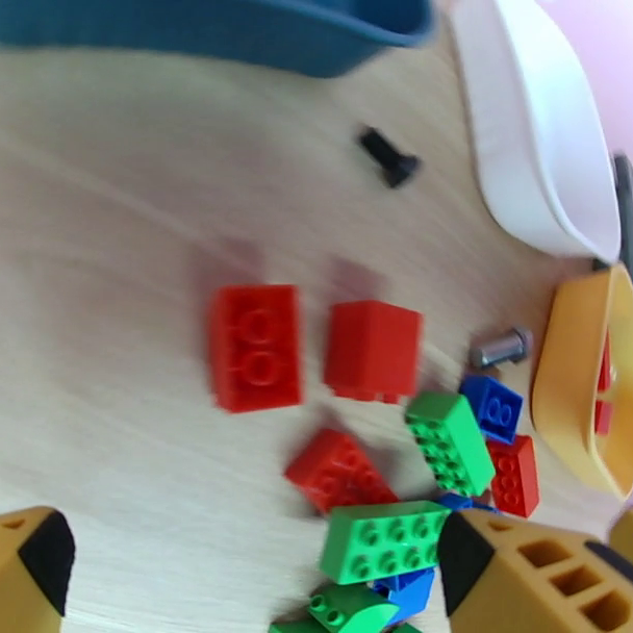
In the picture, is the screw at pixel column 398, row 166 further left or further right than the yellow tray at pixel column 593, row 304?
left
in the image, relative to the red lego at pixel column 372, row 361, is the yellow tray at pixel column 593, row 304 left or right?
right
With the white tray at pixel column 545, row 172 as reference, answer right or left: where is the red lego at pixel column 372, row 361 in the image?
left
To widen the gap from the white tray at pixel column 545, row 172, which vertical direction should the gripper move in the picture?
down
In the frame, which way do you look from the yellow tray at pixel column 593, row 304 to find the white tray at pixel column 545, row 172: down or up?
up
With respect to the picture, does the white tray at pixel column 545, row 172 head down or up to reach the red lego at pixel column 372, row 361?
down
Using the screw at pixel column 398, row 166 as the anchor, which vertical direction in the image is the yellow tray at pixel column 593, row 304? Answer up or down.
down
